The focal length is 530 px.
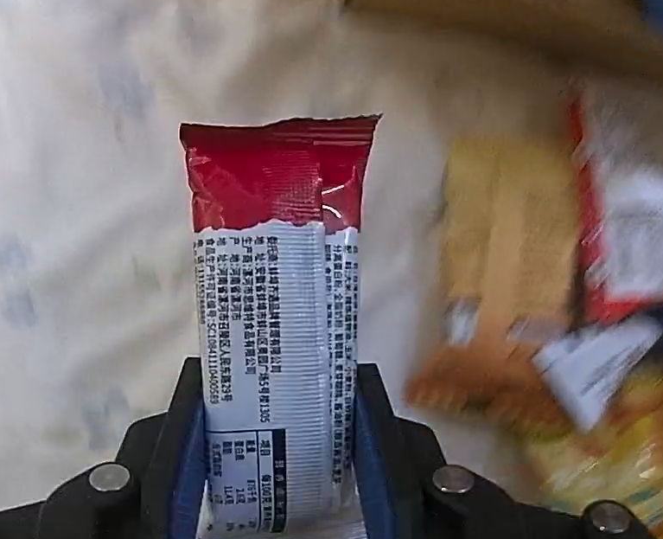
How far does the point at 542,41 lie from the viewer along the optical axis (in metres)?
0.233

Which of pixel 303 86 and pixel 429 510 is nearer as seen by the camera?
pixel 429 510

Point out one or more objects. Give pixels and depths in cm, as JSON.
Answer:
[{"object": "cardboard box", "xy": [604, 34], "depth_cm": 19.8}]

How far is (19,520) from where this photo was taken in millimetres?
67

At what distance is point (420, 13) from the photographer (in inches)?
8.78

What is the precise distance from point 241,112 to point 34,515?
0.555ft

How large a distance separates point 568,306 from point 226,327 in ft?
0.410

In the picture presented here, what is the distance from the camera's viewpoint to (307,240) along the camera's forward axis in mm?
104

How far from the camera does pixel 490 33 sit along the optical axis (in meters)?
0.233

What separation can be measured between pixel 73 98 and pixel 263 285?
14.7cm

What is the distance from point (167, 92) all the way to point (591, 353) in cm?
18.8

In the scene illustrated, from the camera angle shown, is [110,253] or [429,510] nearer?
[429,510]

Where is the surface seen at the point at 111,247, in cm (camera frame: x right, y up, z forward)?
(-8.0, 0.8, 18.2)

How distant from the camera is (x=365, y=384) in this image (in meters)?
0.107

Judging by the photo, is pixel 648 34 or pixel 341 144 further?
pixel 648 34

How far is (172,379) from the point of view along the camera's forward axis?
17.6 centimetres

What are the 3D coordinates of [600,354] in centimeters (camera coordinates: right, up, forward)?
(9.3, -3.0, 16.6)

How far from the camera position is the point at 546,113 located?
232 millimetres
